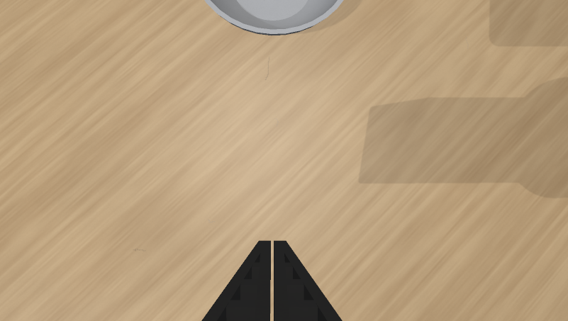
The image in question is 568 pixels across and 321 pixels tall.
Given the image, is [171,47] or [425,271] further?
[171,47]

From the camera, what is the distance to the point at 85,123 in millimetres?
286

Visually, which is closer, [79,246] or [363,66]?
[79,246]

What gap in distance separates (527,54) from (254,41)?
0.186 m

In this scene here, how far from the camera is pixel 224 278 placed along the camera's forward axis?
271 mm

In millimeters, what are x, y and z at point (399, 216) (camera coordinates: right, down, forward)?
(72, 35, 284)

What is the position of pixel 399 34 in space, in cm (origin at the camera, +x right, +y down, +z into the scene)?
(7.9, -8.6, 31.0)

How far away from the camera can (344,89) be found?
30.0 centimetres

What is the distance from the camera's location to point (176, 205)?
27.8 cm

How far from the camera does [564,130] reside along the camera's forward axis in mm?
302

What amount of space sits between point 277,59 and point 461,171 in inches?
5.50

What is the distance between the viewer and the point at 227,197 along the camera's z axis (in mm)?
281

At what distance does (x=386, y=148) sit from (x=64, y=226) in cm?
20.3

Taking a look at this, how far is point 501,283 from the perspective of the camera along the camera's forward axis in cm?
27.9

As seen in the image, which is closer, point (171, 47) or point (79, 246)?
point (79, 246)

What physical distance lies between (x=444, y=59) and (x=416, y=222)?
0.112 metres

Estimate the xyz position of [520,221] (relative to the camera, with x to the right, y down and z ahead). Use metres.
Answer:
(0.149, 0.038, 0.288)

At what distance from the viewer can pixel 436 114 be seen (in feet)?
0.983

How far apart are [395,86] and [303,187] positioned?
0.092m

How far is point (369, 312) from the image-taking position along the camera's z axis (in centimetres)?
27.2

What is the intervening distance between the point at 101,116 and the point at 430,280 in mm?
228
